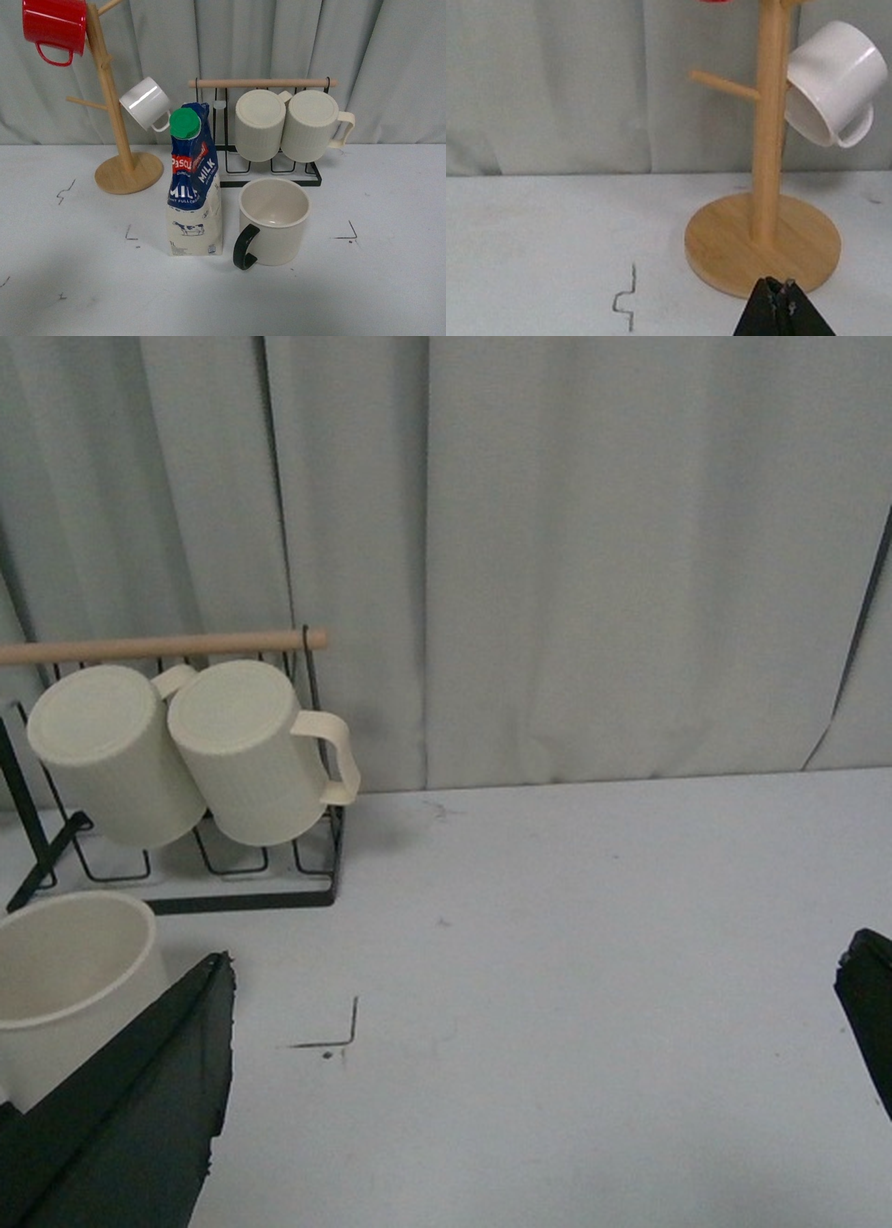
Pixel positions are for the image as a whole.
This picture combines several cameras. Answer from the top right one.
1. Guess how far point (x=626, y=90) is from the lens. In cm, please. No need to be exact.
53cm
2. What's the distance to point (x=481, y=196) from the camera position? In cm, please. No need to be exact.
58cm
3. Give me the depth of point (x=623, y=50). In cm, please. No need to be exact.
51cm
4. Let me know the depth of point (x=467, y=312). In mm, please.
459mm
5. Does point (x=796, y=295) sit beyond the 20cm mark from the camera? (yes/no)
No
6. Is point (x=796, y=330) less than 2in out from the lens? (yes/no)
No
